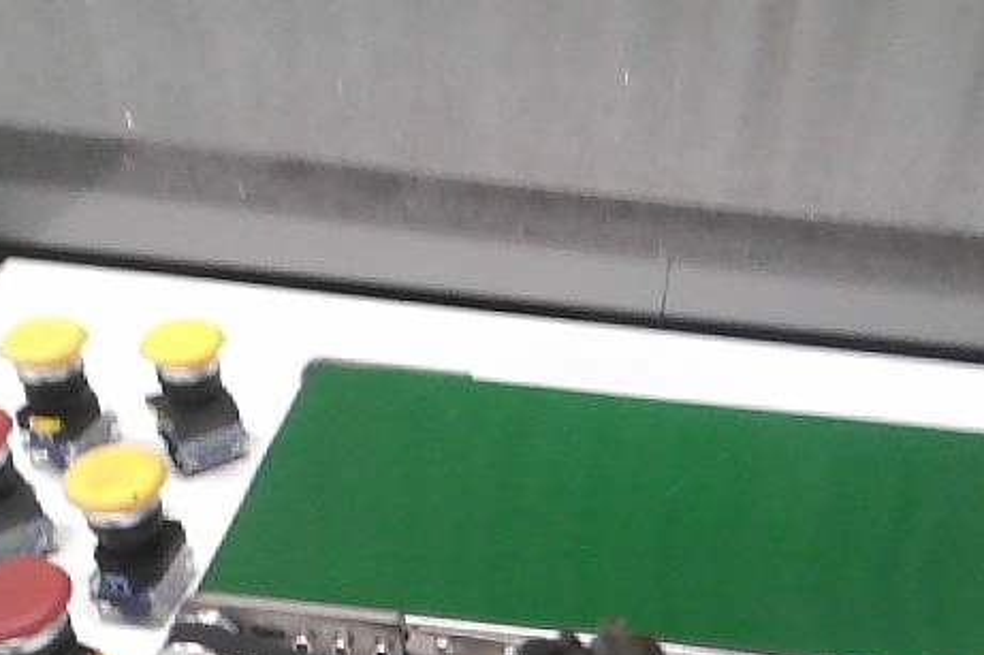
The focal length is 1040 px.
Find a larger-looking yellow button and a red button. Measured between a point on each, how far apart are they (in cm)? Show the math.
Larger-looking yellow button: pixel (180, 342), depth ≈ 48.9 cm
Red button: pixel (13, 598), depth ≈ 36.5 cm
Difference in the image plane ≈ 10.4 cm
Depth difference = 48.9 - 36.5 = 12.4 cm
Total distance = √(difference in the image plane² + depth difference²) = √(10.4² + 12.4²) = 16.2 cm
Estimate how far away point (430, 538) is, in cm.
41.0
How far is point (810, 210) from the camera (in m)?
0.595
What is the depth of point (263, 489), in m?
0.424
